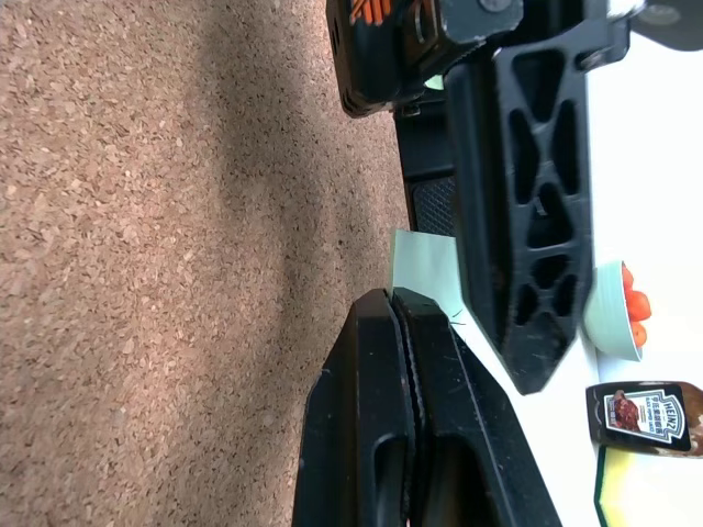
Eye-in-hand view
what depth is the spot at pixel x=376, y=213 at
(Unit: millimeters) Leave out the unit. 185
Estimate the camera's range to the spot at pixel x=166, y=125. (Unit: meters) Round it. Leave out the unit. 0.11
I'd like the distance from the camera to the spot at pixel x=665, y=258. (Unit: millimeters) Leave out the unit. 573
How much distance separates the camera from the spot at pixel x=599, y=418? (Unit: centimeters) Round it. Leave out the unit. 47
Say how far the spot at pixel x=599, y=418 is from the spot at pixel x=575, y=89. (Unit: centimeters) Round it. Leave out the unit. 51
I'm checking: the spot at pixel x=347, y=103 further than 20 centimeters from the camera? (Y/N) N
